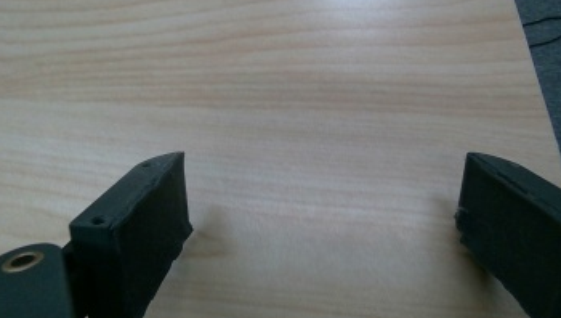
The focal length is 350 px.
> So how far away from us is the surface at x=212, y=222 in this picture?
11.3 centimetres
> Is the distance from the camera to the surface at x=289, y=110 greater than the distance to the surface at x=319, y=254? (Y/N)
Y
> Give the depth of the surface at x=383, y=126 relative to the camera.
12.2 centimetres
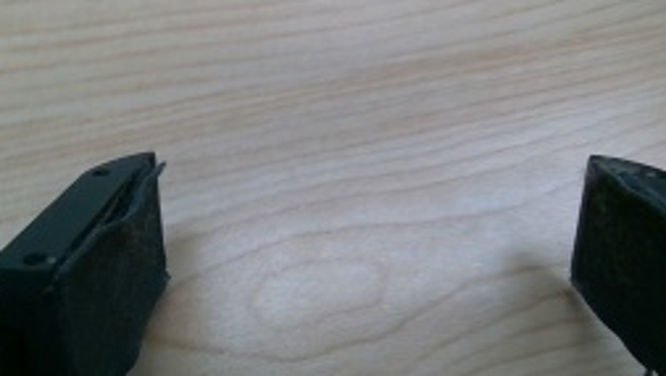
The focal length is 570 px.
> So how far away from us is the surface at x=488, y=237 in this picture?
11.3 centimetres
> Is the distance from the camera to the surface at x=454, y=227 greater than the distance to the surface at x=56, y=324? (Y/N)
Y
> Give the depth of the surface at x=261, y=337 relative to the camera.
10.4 centimetres
